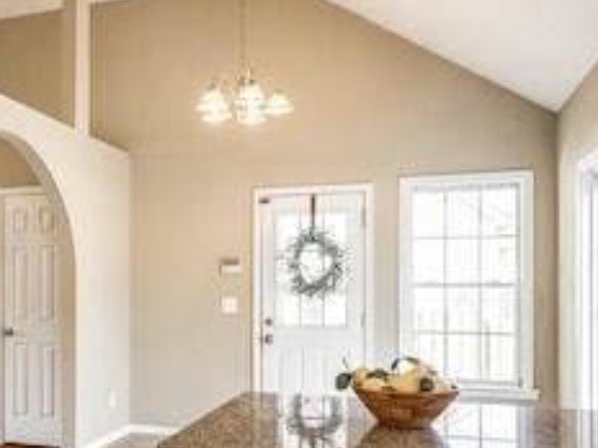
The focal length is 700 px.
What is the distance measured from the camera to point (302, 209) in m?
5.69

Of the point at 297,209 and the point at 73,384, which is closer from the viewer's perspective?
the point at 73,384

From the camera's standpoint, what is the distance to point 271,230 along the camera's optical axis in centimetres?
572

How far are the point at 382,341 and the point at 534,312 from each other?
1.04 m

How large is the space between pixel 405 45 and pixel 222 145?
1564mm

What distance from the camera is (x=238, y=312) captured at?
18.7ft

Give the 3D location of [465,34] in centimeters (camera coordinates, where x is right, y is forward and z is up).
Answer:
(96, 479, 116)

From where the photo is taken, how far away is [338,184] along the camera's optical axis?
5670 millimetres

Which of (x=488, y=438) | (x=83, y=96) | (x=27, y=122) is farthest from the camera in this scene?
(x=83, y=96)

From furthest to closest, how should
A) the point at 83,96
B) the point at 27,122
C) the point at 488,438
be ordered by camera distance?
1. the point at 83,96
2. the point at 27,122
3. the point at 488,438

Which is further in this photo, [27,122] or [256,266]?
[256,266]

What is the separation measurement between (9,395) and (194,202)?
2235mm

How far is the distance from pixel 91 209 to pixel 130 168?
0.83m

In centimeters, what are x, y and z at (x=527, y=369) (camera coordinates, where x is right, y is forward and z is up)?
(153, 530, -105)

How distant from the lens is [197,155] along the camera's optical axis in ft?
19.2

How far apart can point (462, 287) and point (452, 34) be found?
1790mm

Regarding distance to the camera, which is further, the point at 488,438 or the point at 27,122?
the point at 27,122

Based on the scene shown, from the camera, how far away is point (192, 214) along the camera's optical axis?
5.82 m

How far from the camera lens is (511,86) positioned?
5371mm

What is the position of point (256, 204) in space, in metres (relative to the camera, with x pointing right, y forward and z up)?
(-0.39, 5.74, 0.14)

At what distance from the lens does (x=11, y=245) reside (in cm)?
545

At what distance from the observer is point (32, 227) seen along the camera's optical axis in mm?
5439

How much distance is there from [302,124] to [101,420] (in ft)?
9.34
